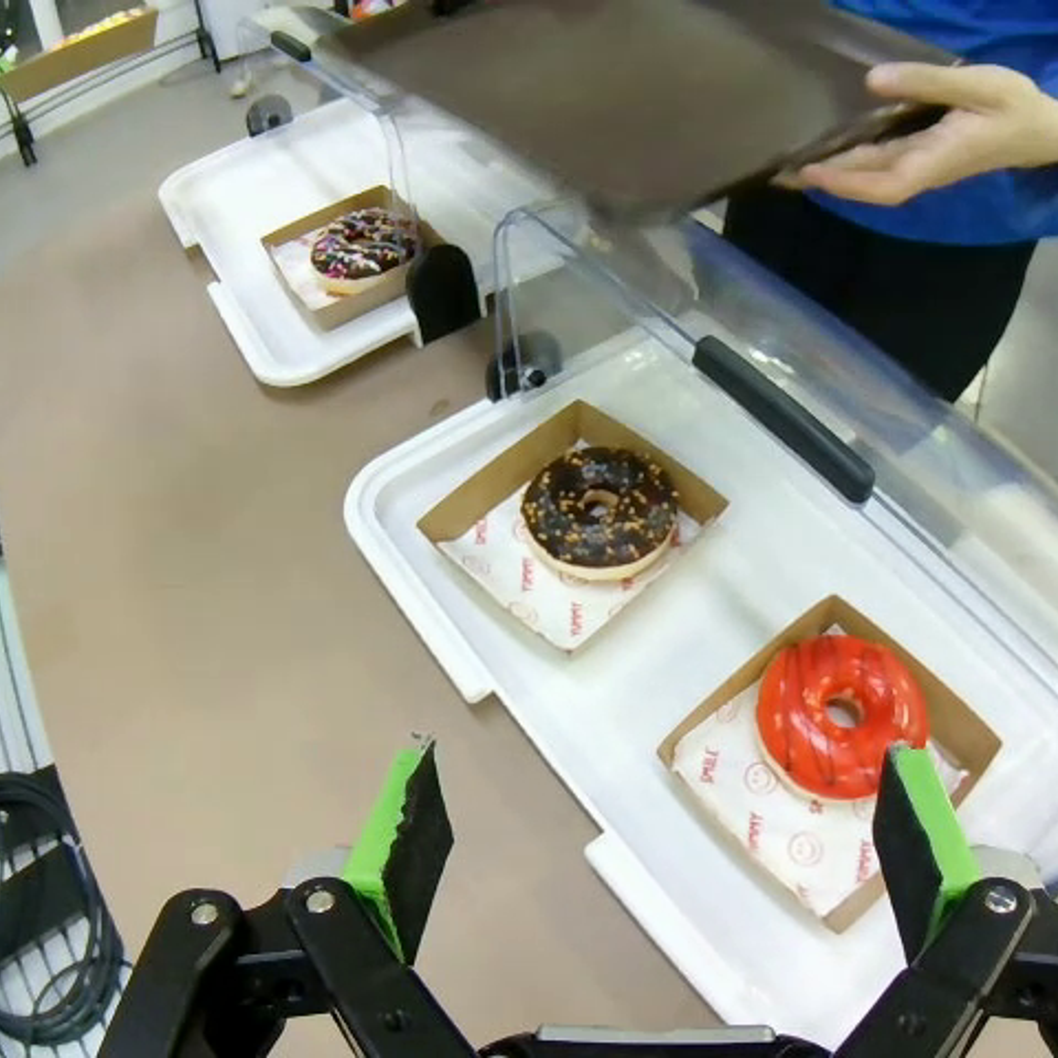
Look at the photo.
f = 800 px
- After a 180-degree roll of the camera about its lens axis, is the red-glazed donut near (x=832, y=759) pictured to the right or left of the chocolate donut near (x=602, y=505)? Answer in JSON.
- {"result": "left"}
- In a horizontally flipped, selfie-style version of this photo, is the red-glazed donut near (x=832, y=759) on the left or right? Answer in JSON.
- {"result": "left"}
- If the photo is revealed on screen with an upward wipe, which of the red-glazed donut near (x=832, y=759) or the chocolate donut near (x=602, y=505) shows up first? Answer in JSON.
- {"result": "the red-glazed donut"}
